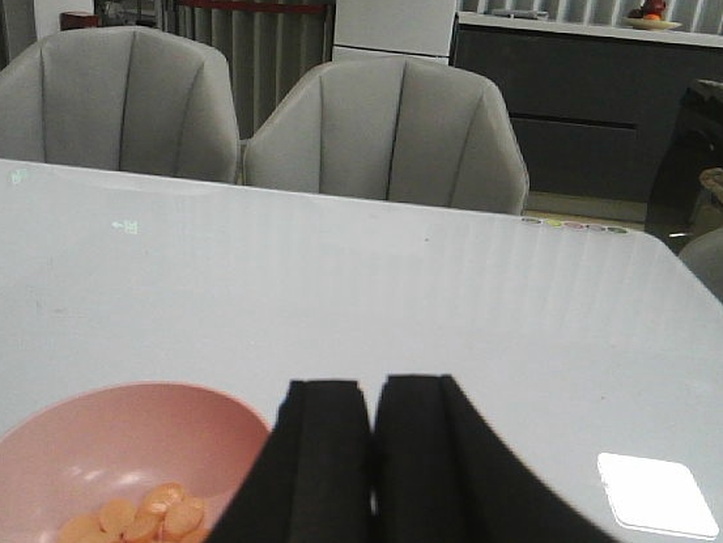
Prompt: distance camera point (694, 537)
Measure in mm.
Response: 372 mm

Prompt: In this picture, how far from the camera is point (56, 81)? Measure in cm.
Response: 114.3 cm

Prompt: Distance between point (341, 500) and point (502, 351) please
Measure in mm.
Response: 475 mm

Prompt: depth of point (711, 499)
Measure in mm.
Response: 403 mm

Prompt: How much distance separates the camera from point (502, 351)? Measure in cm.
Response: 54.2 cm

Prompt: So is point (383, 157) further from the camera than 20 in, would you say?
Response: Yes

